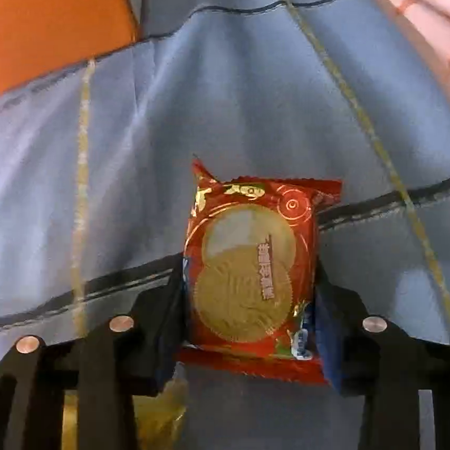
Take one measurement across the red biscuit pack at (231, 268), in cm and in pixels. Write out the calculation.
Real size ≈ 4.2 cm
Edge pixels: (183, 264), (315, 276)
Apparent size = √((315 − 183)² + (276 − 264)²) = 133 px
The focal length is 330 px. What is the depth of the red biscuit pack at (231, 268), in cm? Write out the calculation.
Depth = focal length × real size / apparent size = 330 × 4.2 / 133 = 10.4 cm
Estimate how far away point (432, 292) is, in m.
0.109
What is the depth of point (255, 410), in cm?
9.3
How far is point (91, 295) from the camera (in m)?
0.118
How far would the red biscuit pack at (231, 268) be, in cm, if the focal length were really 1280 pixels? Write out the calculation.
Depth = focal length × real size / apparent size = 1280 × 4.2 / 133 = 40.4 cm
